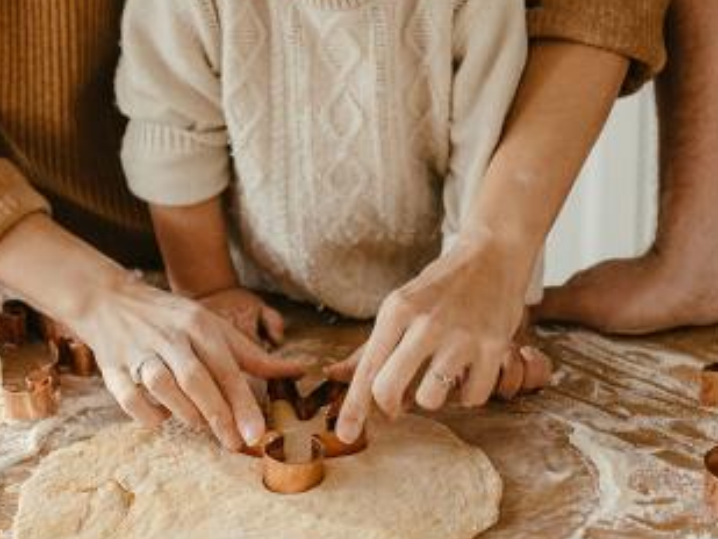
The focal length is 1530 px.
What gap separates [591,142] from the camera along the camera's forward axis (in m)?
1.36

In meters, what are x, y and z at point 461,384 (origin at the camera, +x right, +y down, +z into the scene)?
(0.08, 0.09, 1.22)

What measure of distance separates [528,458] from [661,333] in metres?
0.26

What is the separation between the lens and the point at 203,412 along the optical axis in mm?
1194

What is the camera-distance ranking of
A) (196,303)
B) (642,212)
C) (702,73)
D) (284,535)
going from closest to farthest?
(284,535) → (196,303) → (702,73) → (642,212)

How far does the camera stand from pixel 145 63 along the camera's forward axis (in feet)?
4.37

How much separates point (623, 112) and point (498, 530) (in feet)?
4.78

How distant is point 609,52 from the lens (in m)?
1.36

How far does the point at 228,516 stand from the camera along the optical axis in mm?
1113

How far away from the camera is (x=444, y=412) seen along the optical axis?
1.26 metres

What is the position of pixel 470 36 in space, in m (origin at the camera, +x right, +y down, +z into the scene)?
(0.10, -0.20, 1.30)

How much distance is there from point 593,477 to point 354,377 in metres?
0.20

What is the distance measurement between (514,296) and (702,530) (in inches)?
10.4

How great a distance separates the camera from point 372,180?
1354mm

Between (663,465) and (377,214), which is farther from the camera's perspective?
(377,214)

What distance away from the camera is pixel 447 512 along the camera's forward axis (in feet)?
3.62

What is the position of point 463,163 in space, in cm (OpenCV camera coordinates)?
(9, -9, 135)

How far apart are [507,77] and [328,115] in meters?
0.16

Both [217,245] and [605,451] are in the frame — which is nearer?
[605,451]

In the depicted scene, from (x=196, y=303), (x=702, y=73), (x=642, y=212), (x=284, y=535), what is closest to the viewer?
(x=284, y=535)

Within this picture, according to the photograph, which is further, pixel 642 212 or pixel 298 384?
pixel 642 212

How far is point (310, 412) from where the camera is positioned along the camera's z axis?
48.8 inches

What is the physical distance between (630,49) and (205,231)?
0.42 meters
